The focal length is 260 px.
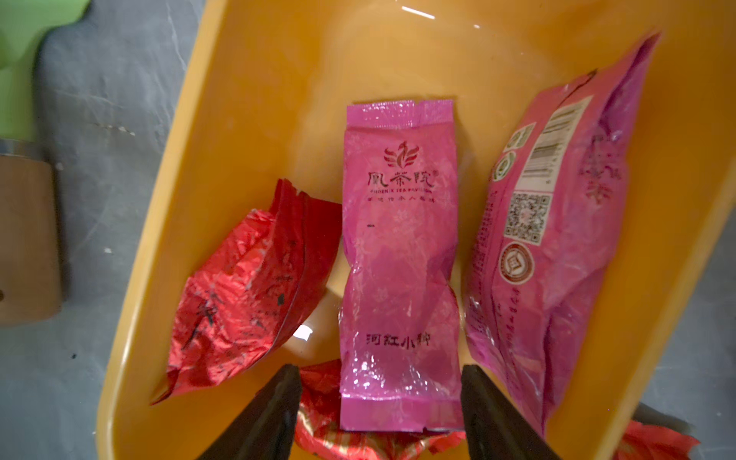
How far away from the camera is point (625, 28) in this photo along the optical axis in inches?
3.68

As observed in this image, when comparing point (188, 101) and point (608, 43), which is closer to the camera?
point (188, 101)

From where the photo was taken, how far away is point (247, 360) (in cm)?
10.5

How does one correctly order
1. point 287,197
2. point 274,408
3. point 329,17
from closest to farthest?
point 274,408, point 287,197, point 329,17

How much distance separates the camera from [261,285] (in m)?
0.10

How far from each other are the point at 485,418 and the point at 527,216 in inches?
2.55

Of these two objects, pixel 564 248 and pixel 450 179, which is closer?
pixel 564 248

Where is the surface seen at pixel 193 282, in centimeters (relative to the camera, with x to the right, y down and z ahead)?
(-6.7, 1.8, 9.6)

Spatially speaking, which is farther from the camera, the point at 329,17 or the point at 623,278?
the point at 329,17

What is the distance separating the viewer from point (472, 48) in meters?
0.13

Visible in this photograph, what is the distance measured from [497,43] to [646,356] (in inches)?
5.24

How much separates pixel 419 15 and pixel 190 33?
0.12m

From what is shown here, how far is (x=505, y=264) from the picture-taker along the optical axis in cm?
10.3

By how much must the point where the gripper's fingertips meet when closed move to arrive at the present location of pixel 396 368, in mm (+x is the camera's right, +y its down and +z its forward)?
(8, -1, 6)

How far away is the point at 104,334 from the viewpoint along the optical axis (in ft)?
0.50

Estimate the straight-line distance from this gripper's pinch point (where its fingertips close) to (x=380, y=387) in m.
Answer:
0.01

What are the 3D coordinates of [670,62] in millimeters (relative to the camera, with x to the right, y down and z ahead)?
(100, -53, 87)

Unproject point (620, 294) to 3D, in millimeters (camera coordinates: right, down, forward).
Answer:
(86, 21, 91)

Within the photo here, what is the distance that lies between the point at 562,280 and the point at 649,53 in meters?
0.07

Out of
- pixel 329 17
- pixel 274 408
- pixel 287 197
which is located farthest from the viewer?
pixel 329 17

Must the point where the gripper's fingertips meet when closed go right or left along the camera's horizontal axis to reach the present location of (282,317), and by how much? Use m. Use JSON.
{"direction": "left", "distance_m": 0.038}

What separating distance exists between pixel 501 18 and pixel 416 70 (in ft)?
0.14

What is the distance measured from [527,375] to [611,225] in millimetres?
58

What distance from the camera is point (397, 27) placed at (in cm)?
13.1

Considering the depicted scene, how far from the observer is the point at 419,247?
10.3 cm

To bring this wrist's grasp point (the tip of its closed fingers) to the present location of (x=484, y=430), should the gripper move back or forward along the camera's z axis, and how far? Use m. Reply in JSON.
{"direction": "back", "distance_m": 0.019}

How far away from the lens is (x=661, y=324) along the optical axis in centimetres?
8.3
